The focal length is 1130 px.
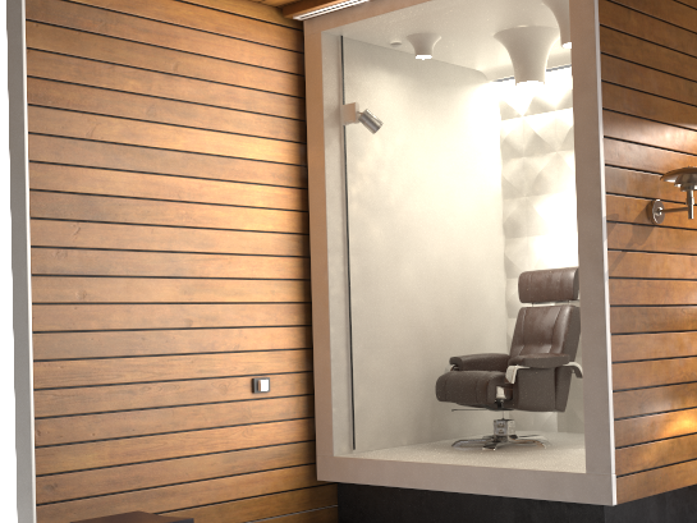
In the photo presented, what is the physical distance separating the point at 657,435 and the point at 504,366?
167 centimetres

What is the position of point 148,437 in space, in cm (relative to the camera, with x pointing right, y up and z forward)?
(-101, -90, 585)

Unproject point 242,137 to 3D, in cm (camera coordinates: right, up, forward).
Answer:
(-58, 69, 642)

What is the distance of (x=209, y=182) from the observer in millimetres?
6234

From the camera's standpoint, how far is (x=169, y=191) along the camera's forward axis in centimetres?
605

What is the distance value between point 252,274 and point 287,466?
1.11 m

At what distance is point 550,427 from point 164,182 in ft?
10.1

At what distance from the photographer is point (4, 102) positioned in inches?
222

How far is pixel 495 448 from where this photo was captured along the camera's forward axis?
6465 millimetres

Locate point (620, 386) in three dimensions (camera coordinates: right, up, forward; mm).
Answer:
(1291, -595, 5269)

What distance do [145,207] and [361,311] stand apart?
1475 millimetres

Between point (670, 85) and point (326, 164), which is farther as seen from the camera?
point (326, 164)

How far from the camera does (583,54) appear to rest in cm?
534

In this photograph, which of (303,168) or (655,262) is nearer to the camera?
(655,262)

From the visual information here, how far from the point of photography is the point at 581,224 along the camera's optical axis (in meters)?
5.32

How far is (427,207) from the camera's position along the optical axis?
23.6 feet

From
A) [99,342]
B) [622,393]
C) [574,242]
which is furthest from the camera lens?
[574,242]

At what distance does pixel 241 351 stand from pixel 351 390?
71cm

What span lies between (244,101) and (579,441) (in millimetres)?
2803

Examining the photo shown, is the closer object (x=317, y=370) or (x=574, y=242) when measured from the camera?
(x=317, y=370)

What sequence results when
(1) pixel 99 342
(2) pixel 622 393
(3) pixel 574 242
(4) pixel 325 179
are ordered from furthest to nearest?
(3) pixel 574 242 > (4) pixel 325 179 > (1) pixel 99 342 > (2) pixel 622 393

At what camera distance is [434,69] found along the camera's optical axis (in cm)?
734

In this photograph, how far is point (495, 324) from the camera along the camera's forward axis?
7.62m
